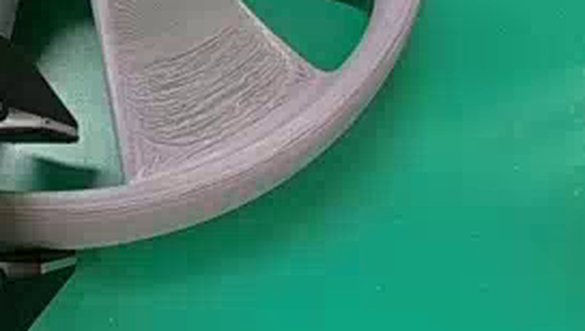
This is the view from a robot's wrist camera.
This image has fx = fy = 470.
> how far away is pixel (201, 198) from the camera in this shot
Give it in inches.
6 in.
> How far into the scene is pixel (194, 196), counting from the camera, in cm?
16 cm.
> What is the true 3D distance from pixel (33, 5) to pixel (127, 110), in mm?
97 mm.
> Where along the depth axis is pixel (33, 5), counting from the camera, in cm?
21 cm.
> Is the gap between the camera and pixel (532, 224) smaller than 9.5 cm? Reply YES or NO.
NO.
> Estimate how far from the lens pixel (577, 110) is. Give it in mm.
262 mm.
